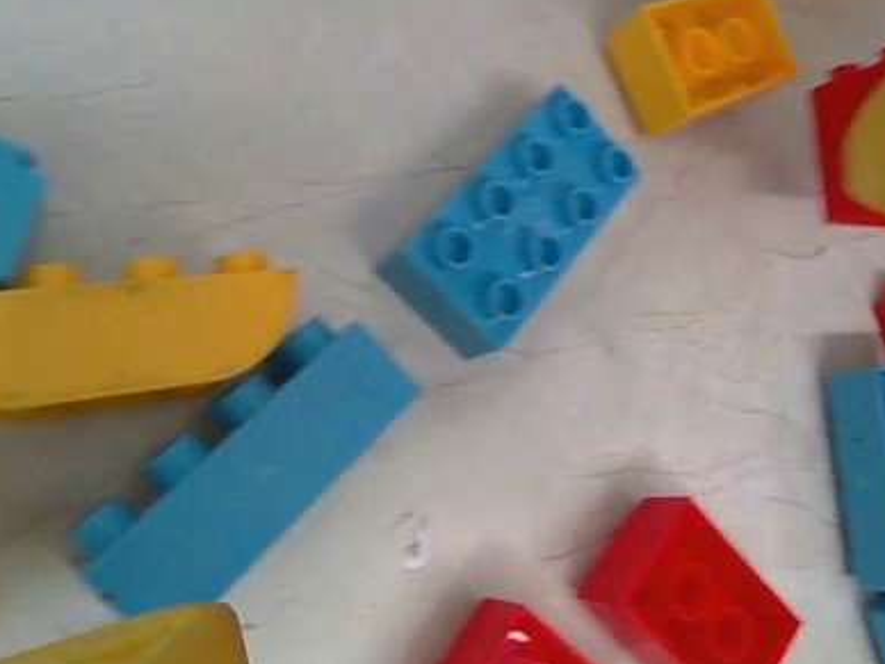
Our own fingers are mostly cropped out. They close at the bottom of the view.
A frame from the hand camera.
**Question:** To aim straight at the square yellow brick near [696, 53], how far up or down in the gripper's own frame should the gripper travel? No need to be exact. Reply in plain English.
**Answer:** Approximately 3 centimetres up.

**Question:** Estimate how far from the lens the square yellow brick near [696, 53] is. No need to be exact. Reply in plain English.
**Answer:** Depth: 25 centimetres.

**Question:** distance from fingertips to the long blue brick near [493, 252]? No need to be exact. Reply in plain English.
**Answer:** 12 centimetres.

**Question:** In the direction the gripper is pointing, how far off is the red lego near [676, 594]? No need to be exact. Reply in plain English.
**Answer:** About 10 centimetres.

**Question:** Left or right of the claw is the square yellow brick near [696, 53]? Reply in plain English.
**Answer:** Should be right.

